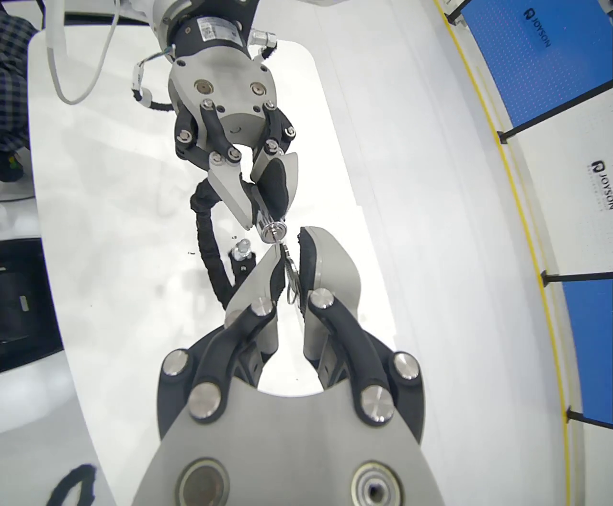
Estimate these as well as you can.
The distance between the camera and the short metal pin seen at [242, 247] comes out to 42.3 cm.
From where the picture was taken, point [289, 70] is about 55.4 cm away.
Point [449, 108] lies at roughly 193.2 cm from the camera.
